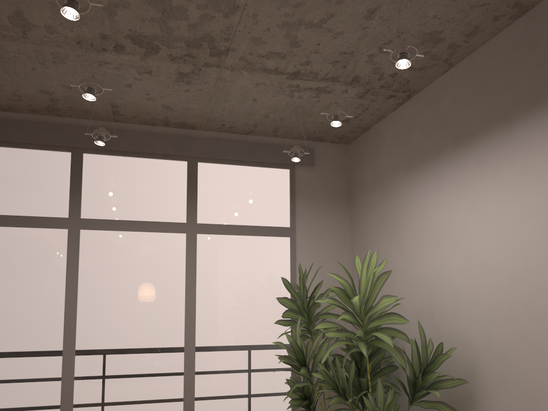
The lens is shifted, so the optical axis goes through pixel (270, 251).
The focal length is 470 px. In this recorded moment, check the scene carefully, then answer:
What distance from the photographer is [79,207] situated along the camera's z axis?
4.16 m

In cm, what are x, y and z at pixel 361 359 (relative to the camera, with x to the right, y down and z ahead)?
(68, 82, 355)

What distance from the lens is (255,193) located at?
4.62 m

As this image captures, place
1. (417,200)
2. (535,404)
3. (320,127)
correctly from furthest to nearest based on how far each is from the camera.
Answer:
(320,127) → (417,200) → (535,404)

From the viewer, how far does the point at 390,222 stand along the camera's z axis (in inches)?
161

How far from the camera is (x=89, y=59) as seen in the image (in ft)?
10.5

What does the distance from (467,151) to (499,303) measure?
1.03 meters

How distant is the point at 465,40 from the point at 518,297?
163cm

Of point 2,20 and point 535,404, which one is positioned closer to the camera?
point 535,404

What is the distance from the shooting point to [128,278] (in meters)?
4.21

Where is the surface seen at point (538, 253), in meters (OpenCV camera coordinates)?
(1.46, 0.01, 2.58)

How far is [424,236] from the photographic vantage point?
11.9 ft

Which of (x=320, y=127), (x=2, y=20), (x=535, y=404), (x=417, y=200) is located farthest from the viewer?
(x=320, y=127)

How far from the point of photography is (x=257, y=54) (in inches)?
124

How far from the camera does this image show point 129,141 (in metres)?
4.30

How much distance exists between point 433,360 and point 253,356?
77.1 inches

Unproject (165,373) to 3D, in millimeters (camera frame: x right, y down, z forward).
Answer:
(-938, 1093, 4218)

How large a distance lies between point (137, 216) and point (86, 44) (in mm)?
1623

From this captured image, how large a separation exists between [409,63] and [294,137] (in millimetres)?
2462

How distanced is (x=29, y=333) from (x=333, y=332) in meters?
2.62

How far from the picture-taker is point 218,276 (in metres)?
4.44

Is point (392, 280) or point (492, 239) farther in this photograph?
point (392, 280)

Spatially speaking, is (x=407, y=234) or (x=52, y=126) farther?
(x=52, y=126)
